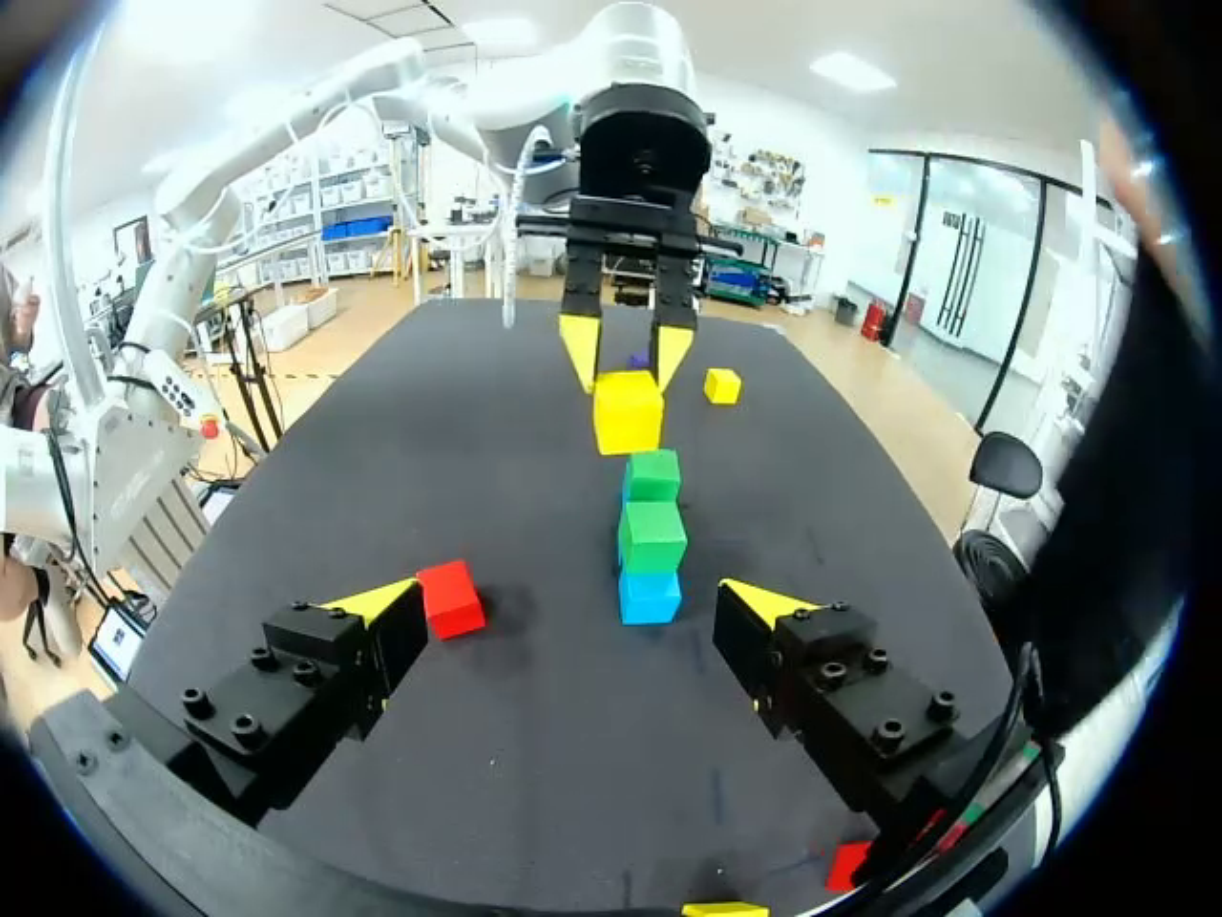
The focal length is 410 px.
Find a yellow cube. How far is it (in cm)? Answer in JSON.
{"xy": [625, 396], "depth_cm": 18.9}
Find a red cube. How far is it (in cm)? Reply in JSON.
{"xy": [451, 600], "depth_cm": 19.2}
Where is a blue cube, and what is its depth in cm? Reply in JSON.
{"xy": [652, 597], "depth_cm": 20.8}
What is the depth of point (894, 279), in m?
3.140
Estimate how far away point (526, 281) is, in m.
3.652
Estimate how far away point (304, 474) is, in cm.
29.4
